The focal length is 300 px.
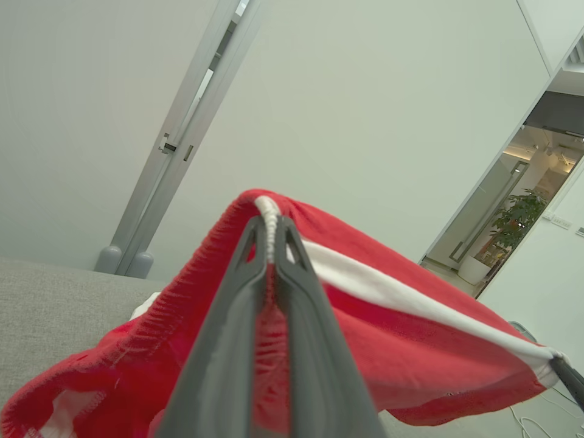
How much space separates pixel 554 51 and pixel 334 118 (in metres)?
0.836

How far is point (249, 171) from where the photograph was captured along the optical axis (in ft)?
2.191

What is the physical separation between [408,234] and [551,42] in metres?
0.739

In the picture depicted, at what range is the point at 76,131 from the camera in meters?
0.463

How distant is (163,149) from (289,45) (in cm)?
32.6

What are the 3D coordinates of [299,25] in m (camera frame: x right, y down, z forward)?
(0.016, -0.382, 0.572)

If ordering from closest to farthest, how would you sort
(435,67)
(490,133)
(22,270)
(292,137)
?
(22,270) < (292,137) < (435,67) < (490,133)

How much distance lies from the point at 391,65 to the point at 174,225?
0.638 meters

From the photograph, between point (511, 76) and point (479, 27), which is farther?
point (511, 76)

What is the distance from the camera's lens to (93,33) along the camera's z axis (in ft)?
1.363

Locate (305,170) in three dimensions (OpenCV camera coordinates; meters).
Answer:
(0.032, -0.121, 0.745)

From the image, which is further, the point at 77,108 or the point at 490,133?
the point at 490,133

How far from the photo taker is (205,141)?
58.6cm

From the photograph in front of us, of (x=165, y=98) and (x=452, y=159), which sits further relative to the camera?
(x=452, y=159)

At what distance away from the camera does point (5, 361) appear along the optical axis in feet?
0.604

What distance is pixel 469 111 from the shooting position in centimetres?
94.5

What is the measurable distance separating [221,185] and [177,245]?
6.85 inches

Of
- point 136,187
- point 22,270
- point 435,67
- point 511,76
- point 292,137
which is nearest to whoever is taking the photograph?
point 22,270

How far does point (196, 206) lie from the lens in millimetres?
643

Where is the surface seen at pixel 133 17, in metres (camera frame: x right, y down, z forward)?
(-0.252, -0.324, 0.432)

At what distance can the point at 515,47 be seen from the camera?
91.4cm

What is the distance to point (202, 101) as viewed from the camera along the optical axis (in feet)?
1.800

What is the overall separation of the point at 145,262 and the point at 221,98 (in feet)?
1.303
